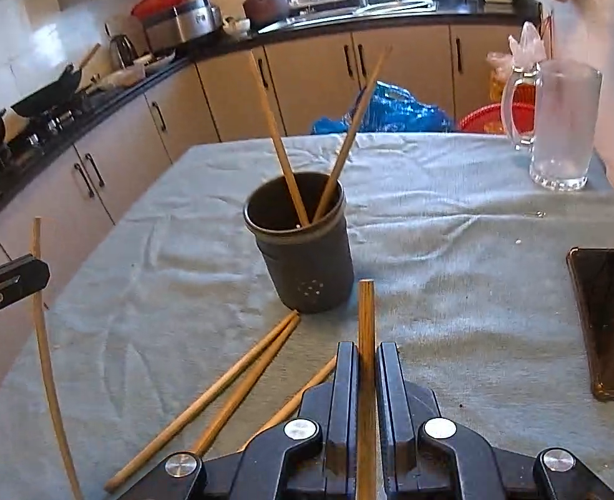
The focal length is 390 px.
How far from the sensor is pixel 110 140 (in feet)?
3.846

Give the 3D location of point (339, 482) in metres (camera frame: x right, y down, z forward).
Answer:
(0.005, 0.045, 0.065)

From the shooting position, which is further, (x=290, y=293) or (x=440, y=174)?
(x=440, y=174)

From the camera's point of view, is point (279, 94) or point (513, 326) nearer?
point (513, 326)

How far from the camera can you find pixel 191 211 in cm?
53.0

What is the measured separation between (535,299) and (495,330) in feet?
0.174

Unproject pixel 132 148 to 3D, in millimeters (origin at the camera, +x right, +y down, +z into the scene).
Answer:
(-654, -369, 1283)

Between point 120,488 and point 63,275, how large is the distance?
100.1cm

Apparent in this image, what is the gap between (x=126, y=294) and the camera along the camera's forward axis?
427 millimetres

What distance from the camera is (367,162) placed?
524 millimetres

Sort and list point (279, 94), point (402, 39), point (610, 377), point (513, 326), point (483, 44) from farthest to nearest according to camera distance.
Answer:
1. point (279, 94)
2. point (402, 39)
3. point (483, 44)
4. point (513, 326)
5. point (610, 377)

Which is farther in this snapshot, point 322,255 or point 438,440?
point 322,255

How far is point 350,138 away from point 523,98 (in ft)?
3.289

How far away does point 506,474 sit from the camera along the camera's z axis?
59 millimetres

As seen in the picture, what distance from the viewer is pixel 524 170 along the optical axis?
1.440 feet

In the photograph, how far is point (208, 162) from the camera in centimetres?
64.8

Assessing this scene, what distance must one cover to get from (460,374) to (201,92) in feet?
5.559

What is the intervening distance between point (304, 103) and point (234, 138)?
0.416m

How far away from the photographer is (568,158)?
369 millimetres

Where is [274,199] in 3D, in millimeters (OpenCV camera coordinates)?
(-28, -44, 332)

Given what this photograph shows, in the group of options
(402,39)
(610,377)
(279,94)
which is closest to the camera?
(610,377)

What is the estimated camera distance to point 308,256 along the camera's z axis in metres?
0.297

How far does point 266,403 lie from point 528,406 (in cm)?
20.0
